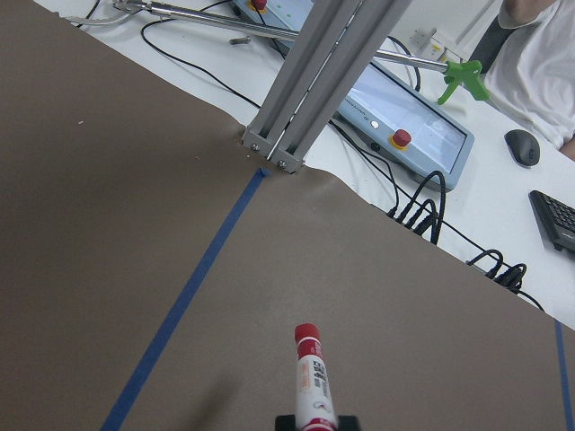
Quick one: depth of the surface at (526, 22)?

Around 123.1 cm.

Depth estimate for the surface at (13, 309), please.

Around 27.2 cm.

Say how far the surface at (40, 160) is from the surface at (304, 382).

Around 28.6 cm.

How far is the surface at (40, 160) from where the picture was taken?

Around 33.8 cm.

